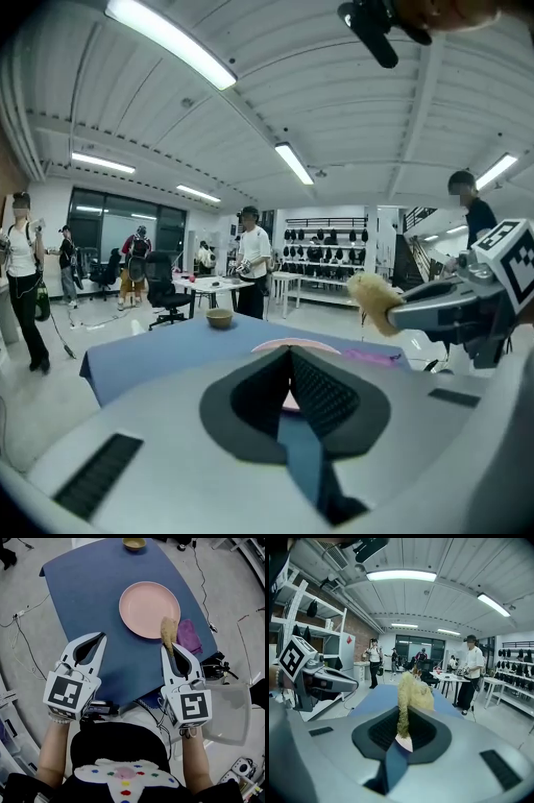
<question>Estimate the distance from the camera to the spot at (263, 122). I need it in m.</question>
<answer>It's roughly 1.6 m from the lens.</answer>
<question>Is the sponge at (372, 301) or is the spot at (158, 150) the farther one from the camera?</question>
<answer>the spot at (158, 150)</answer>
<question>So how far away from us is the spot at (196, 337) in this picture in m?</question>
<answer>About 0.5 m from the camera.</answer>
<question>How far off is the spot at (254, 196) from whoever took this picture in m?</question>
<answer>Roughly 4.3 m.</answer>
<question>Is the spot at (212, 291) set back farther from the camera than the spot at (342, 248)? Answer yes or no.</question>
<answer>no</answer>
<question>Calculate the distance from the spot at (254, 196) to the sponge at (372, 301). I need it in m.</question>
<answer>Around 4.6 m, point to point.</answer>
